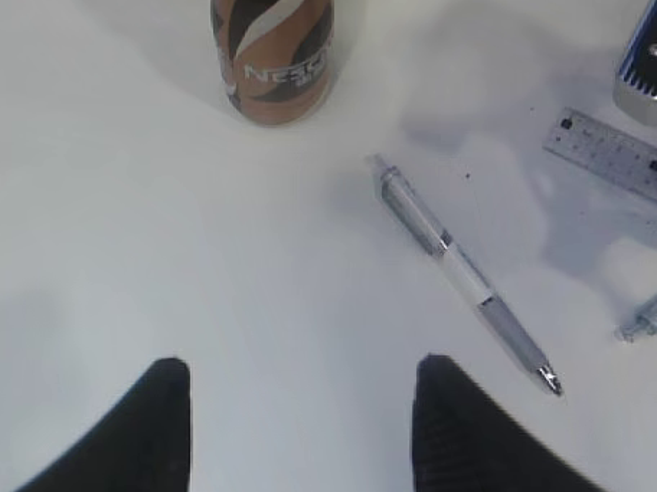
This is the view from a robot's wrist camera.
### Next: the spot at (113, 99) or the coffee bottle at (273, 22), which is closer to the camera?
The coffee bottle at (273, 22), it seems.

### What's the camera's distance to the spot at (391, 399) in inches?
It's about 13.8 in away.

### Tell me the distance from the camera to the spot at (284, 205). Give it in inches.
The depth is 14.7 in.

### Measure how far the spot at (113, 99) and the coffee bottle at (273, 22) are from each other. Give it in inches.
About 5.3 in, straight-line.

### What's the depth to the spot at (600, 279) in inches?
I'd say 14.6 in.

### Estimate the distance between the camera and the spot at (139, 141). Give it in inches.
It's about 15.0 in away.

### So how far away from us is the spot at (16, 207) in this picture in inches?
Approximately 14.5 in.

